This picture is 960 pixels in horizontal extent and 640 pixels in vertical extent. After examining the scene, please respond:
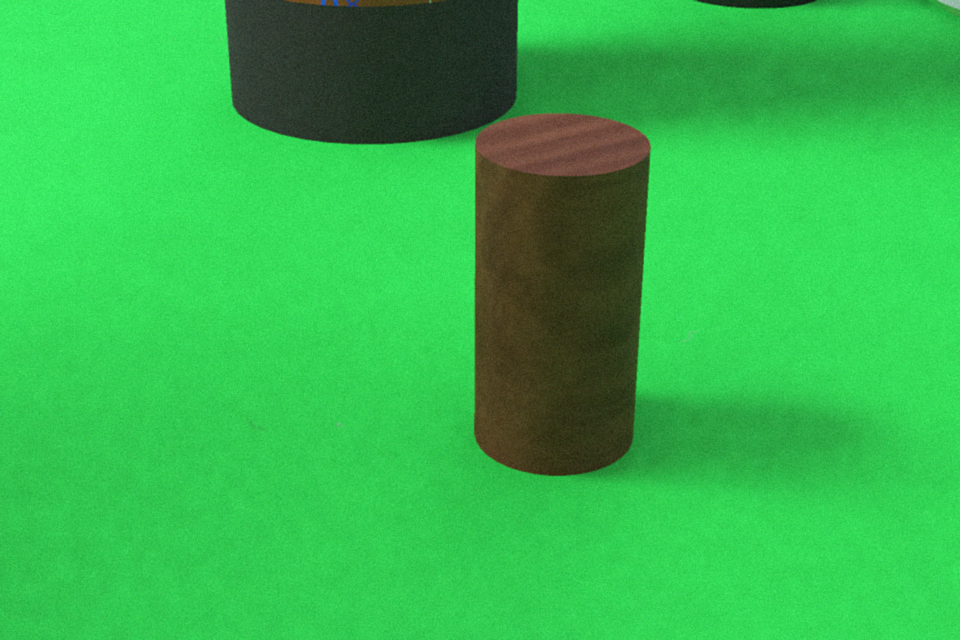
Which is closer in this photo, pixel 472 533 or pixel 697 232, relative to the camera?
pixel 472 533

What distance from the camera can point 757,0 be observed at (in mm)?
553

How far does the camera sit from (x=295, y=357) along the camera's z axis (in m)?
0.319

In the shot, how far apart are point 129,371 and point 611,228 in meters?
0.113

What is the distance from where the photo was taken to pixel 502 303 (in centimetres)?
26.7

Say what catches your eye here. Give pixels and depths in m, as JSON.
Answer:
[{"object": "cylinder", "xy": [558, 290], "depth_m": 0.262}]

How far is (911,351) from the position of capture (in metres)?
0.323

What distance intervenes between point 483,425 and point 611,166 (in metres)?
0.058

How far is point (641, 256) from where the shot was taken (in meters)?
0.270

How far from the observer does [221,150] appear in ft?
1.395

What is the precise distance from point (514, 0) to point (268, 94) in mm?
77

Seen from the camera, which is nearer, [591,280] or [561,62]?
[591,280]

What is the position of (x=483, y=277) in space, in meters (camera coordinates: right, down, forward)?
(0.001, -0.008, 0.270)

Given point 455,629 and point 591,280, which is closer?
point 455,629

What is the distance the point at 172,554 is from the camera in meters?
0.257

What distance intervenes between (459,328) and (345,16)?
0.122 metres

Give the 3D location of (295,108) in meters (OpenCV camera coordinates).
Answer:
(-0.052, -0.060, 0.430)

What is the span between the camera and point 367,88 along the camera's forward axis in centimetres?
42.2
